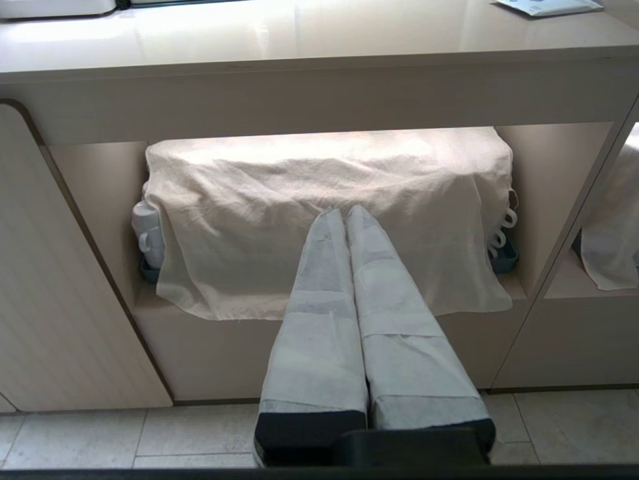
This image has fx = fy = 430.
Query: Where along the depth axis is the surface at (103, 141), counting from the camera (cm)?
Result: approx. 61.1 cm
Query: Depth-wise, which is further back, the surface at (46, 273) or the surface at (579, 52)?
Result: the surface at (46, 273)
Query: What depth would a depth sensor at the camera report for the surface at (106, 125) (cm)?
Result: approx. 59.3 cm
